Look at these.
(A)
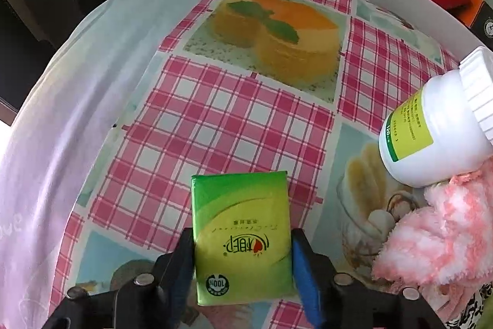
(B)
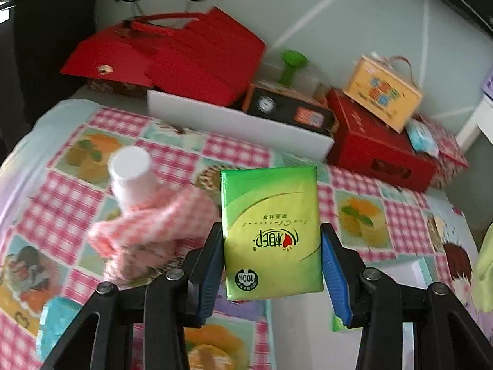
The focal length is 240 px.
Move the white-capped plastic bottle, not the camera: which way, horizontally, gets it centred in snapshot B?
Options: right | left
right

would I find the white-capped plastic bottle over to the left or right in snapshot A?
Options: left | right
right

